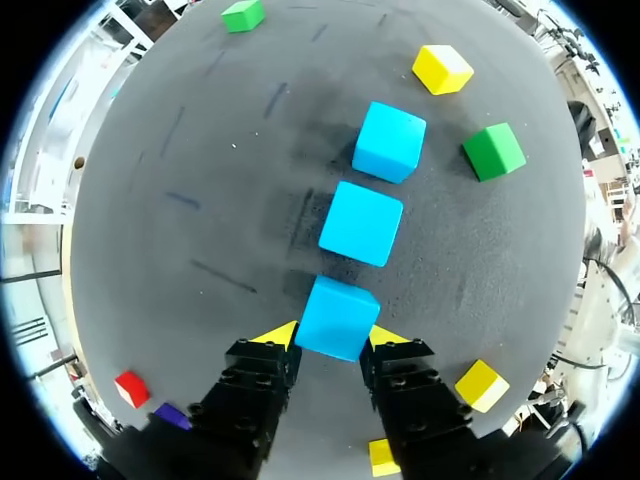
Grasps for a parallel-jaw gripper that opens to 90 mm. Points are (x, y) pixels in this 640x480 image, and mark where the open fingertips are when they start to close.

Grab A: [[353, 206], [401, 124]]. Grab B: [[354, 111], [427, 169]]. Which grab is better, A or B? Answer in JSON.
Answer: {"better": "B", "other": "blocked"}

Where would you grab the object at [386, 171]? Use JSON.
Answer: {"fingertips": [[339, 136], [424, 167]]}

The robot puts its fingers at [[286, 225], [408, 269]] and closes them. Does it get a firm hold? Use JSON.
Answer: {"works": true}

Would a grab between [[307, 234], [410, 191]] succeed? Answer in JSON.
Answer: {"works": false, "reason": "blocked"}

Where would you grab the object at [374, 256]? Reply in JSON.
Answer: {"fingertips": [[308, 211], [401, 242]]}

